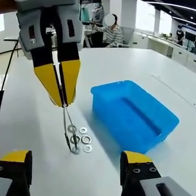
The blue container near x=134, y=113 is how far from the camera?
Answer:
28.3 centimetres
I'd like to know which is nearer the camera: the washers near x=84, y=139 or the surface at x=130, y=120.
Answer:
the washers near x=84, y=139
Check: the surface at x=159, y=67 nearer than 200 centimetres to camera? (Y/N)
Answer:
Y
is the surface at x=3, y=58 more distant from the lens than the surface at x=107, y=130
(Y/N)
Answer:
Y
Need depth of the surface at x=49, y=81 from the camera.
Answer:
11.7 centimetres
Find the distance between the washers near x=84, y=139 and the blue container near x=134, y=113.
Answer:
13.8 centimetres
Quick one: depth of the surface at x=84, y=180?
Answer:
15.0 centimetres
